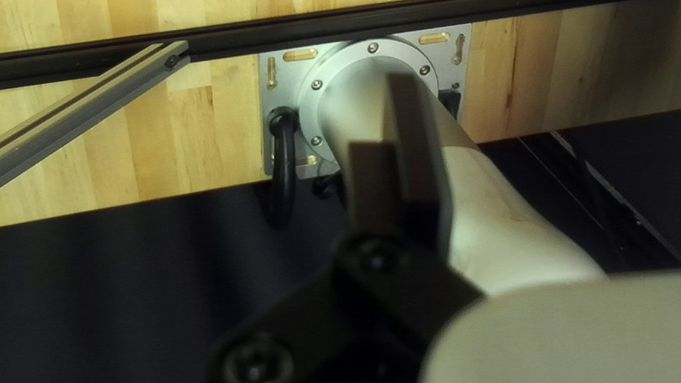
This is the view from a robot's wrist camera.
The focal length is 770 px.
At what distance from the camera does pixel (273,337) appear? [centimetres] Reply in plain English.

The camera is 9.7 cm from pixel (273,337).

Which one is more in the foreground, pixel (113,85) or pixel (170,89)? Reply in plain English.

Pixel (113,85), by the look of it.

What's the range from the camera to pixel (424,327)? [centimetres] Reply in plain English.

Close to 9.3 cm.

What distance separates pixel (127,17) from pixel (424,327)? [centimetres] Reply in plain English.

Just about 52.4 cm.

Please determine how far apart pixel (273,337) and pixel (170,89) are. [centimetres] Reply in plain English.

I get 54.0 cm.

